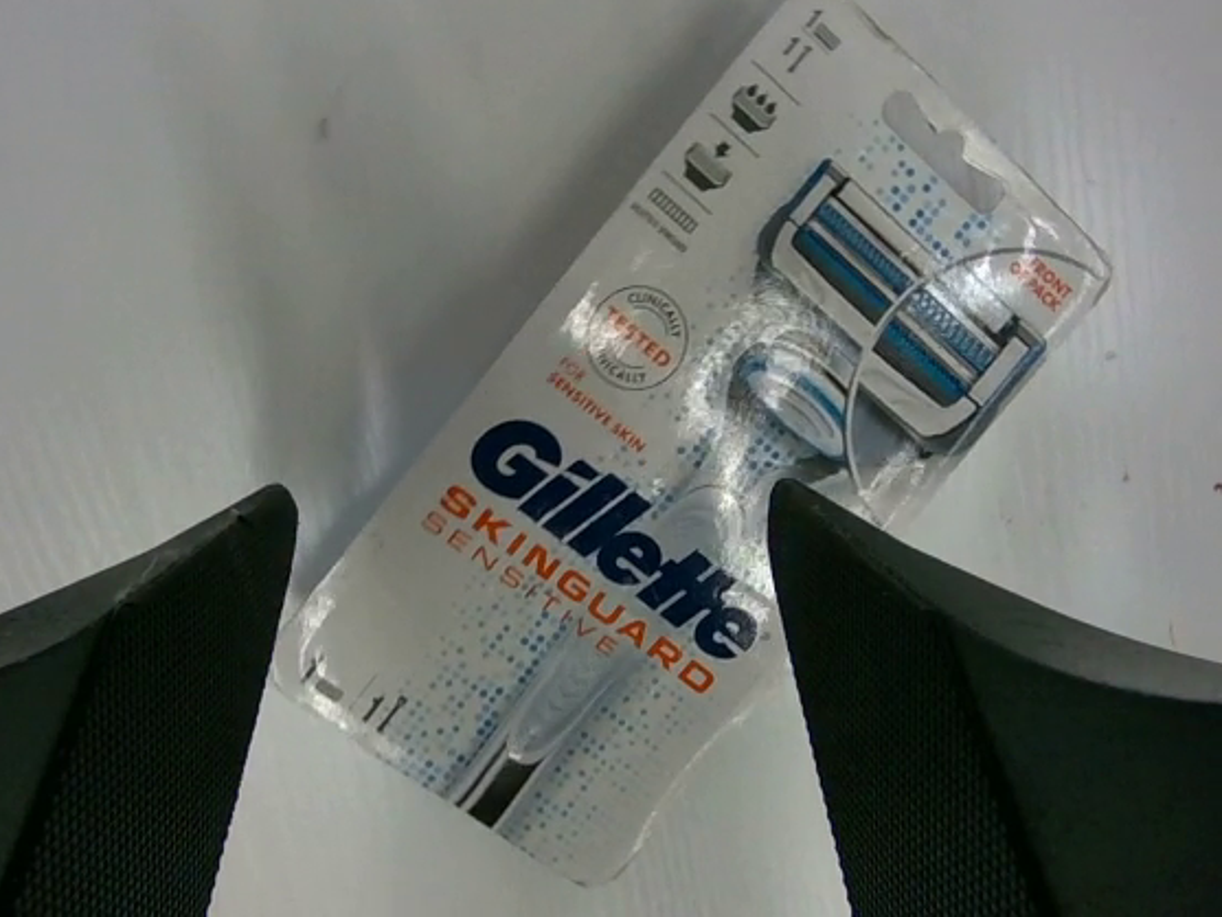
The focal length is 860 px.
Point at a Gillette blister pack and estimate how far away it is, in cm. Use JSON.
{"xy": [819, 297], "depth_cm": 19.9}
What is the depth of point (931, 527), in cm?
23.6
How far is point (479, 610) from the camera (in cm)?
20.2
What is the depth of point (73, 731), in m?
0.080
